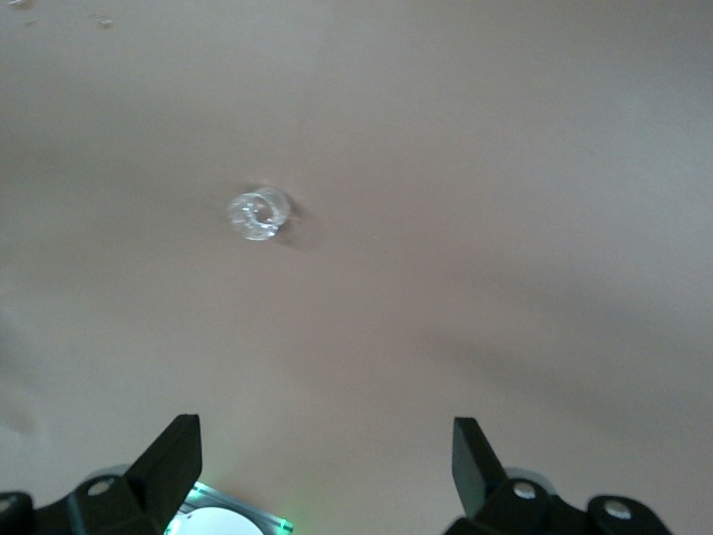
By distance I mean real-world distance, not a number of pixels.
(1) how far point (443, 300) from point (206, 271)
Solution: 284 mm.
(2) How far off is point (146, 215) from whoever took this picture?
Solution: 510 mm.
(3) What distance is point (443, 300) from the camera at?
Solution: 488 mm.
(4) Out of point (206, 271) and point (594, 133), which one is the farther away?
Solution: Point (206, 271).
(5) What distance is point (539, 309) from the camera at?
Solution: 475 mm.
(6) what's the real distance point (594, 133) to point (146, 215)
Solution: 494 mm.
